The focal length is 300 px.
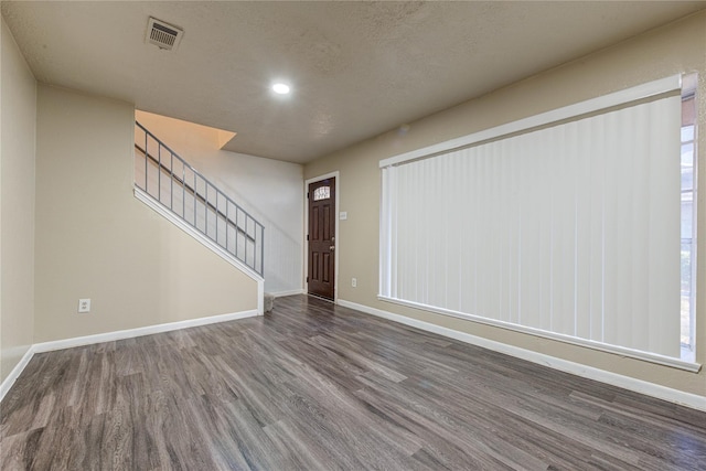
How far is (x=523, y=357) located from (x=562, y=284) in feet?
2.49

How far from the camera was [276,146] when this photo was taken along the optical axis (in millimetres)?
4742

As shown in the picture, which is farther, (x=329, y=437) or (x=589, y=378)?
(x=589, y=378)

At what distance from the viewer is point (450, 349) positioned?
298 centimetres

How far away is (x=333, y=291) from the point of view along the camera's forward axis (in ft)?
16.7

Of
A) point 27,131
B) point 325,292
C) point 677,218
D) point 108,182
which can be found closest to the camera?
point 677,218

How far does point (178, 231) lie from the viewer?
3549 mm

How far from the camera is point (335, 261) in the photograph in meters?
5.05

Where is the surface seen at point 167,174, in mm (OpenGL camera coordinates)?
(-2735, 893, -4445)

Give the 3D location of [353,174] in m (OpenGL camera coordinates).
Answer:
(0.01, 0.95, -4.72)

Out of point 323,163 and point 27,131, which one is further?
point 323,163

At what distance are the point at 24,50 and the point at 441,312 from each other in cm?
437

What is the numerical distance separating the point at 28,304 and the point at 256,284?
2.16 meters

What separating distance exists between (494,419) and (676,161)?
2.09 meters

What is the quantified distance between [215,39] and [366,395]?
9.12ft

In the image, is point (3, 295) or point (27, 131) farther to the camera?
point (27, 131)

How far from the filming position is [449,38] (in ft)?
7.14

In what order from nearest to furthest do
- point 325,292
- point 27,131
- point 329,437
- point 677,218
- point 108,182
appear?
point 329,437
point 677,218
point 27,131
point 108,182
point 325,292

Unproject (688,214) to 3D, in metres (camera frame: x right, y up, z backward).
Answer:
(2.22, 0.14, -2.00)

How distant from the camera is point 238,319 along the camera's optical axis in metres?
3.98

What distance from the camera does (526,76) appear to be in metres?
2.71

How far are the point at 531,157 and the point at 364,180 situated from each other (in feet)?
7.51

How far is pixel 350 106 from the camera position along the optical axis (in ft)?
10.9
